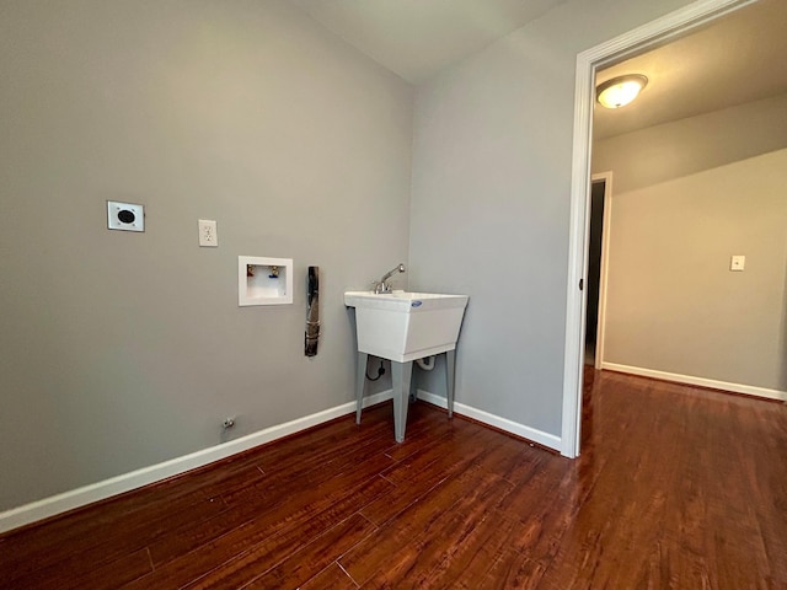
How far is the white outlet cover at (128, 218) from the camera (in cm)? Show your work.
Endpoints: (106, 216), (144, 216)
Actual size: about 15.0 cm
Apparent size = 144 - 106 = 38 px
Focal length: about 310 px
Distance from the camera = focal length * actual size / apparent size = 310 * 15.0 / 38 = 122.4 cm
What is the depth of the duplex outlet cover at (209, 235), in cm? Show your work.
Endpoints: (207, 219), (208, 247)
Actual size: about 13.0 cm
Apparent size = sqrt((208 - 207)^2 + (247 - 219)^2) = 28 px
Distance from the camera = focal length * actual size / apparent size = 310 * 13.0 / 28 = 143.9 cm
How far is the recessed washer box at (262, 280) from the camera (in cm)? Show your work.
Endpoints: (238, 280), (292, 280)
Actual size: about 29.2 cm
Apparent size = 292 - 238 = 54 px
Distance from the camera = focal length * actual size / apparent size = 310 * 29.2 / 54 = 167.6 cm
